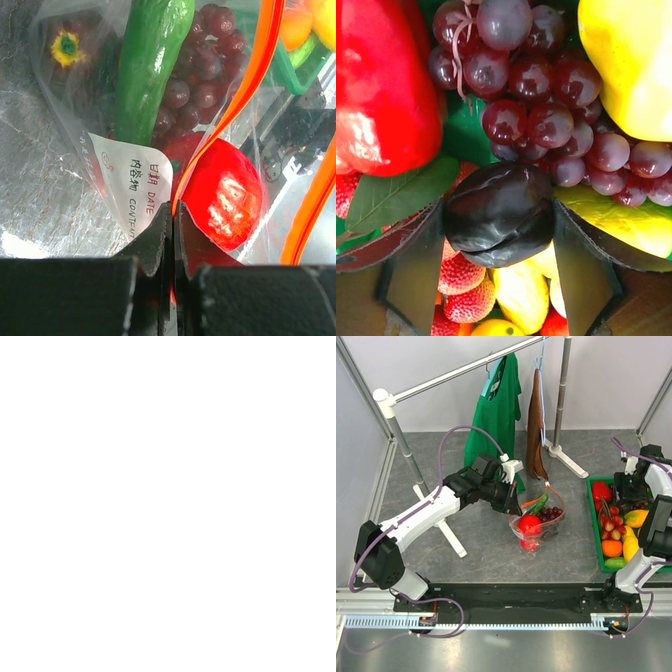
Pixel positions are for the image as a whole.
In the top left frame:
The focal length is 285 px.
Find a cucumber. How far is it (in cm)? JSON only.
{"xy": [151, 63], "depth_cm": 15.5}
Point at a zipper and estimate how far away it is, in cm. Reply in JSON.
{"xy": [267, 27], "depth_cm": 11.7}
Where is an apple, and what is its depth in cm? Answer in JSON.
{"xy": [222, 193], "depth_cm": 16.9}
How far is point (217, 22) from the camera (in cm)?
20.1
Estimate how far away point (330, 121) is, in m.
0.419
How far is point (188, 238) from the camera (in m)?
0.097
